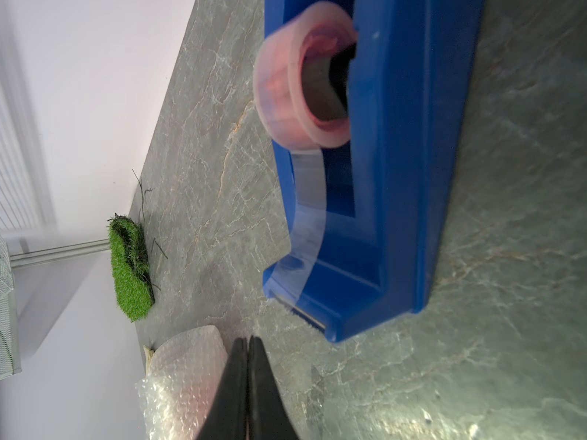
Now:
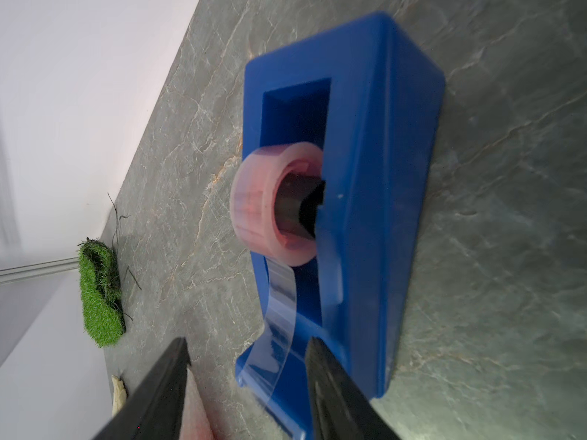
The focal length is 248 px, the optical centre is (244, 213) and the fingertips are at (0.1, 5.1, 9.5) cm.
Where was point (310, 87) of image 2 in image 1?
out of view
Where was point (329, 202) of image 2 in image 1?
[362, 50]
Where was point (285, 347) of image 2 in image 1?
[314, 250]
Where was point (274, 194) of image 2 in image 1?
[299, 67]
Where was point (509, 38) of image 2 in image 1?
out of view
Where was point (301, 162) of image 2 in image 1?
[328, 36]
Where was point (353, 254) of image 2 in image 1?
[390, 110]
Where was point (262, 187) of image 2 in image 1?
[286, 62]
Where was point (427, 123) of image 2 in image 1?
out of view
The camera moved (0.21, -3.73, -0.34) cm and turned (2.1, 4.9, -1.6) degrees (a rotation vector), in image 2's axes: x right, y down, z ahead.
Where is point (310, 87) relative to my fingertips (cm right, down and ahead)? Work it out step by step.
Match in image 1: out of view, so can't triangulate
Depth ≈ 8.6 cm
Right of the camera ≈ 2.3 cm
Down from the camera ≈ -4.0 cm
From the fingertips = (right, down, depth) - fingertips = (2.3, -4.0, 8.6) - (0.1, 5.1, 9.5) = (2.2, -9.1, -0.9) cm
Is that point where the fingertips would close? no
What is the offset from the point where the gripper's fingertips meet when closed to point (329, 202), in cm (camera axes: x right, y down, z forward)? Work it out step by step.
Match in image 1: (362, 50)
Lens distortion: small
Without the rotation = (362, 50) rotated by (-2.1, -4.9, 1.6) degrees = (339, 71)
Parallax in y = 71 - 202 = -131 px
Pixels from centre = 71 - 213 = -142 px
Depth = (focal length * move down - pixels from centre * move ahead) / parallax = (248 * (-3.73) - (-142) * (-0.34)) / (-131) = (-925.04 - 48.28) / (-131) = -973.32 / (-131) = 7.4 cm
Right of the camera = (x - centre x) * depth / focal length = (329 - 244) * 7.4 / 248 = 2.5 cm
Down from the camera = (y - centre y) * depth / focal length = (202 - 213) * 7.4 / 248 = -0.3 cm
From the fingertips = (right, down, depth) - fingertips = (2.5, -0.3, 7.4) - (0.1, 5.1, 9.5) = (2.4, -5.4, -2.1) cm
Is that point where the fingertips would close? no
